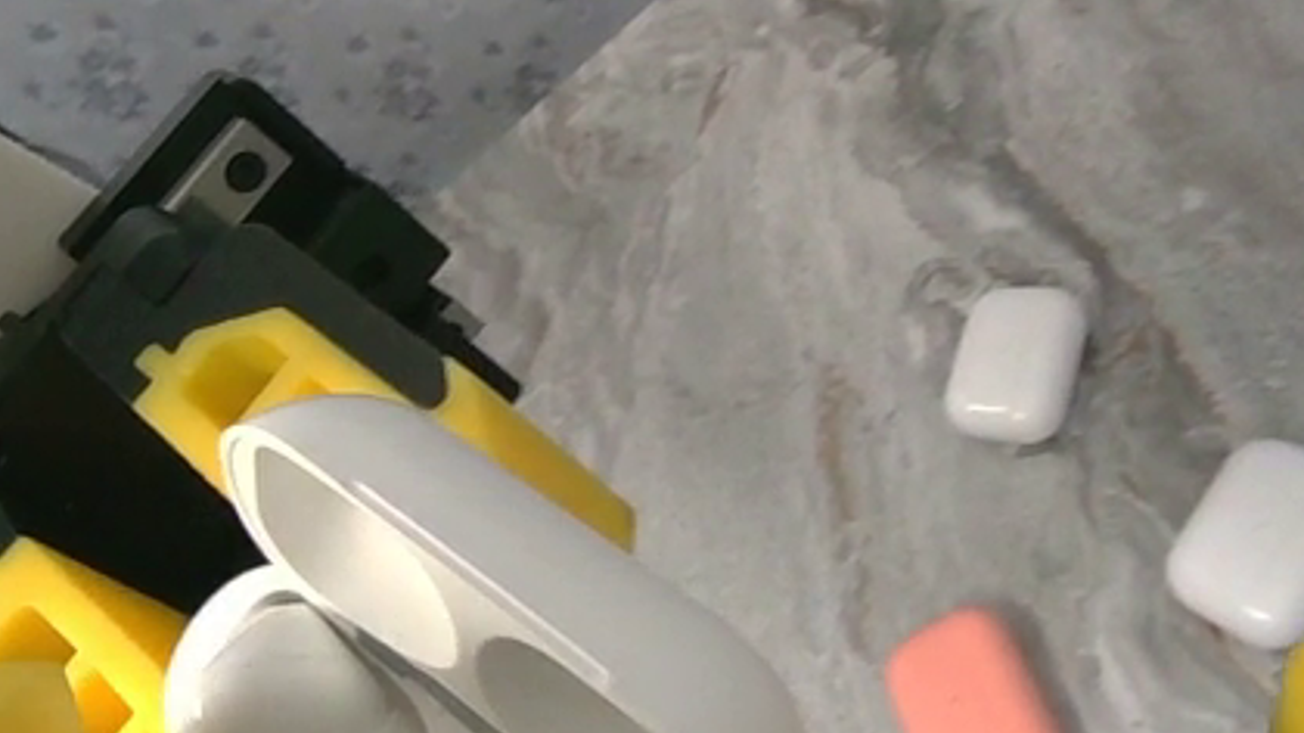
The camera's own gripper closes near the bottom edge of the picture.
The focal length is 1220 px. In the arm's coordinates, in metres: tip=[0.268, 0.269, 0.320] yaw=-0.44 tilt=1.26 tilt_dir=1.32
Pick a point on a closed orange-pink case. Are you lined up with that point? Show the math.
Closed orange-pink case: at (970, 709)
Where the gripper would land if it went straight down: (680, 704)
Gap right in the picture ≈ -0.062 m (measured in the arm's xy plane; from this camera angle, the point appears right of the landing spot)
Gap up in the picture ≈ 0.109 m
Picture right, in the arm's axes = (cos(yaw), sin(yaw)) = (cos(-0.44), sin(-0.44)) = (0.905, -0.426)
Picture up, in the arm's axes = (-sin(yaw), cos(yaw)) = (0.426, 0.905)
Move = gap right × picture right + gap up × picture up = -0.062 × (0.905, -0.426) + 0.109 × (0.426, 0.905) = (-0.010, 0.125) m
Target = tip + move = (0.268, 0.269) + (-0.010, 0.125) = (0.258, 0.394) m
Length of the move = √((-0.010)² + 0.125²) = 0.125 m
Lined up (within 0.02 m)? 0.125 ≥ 0.02, so no
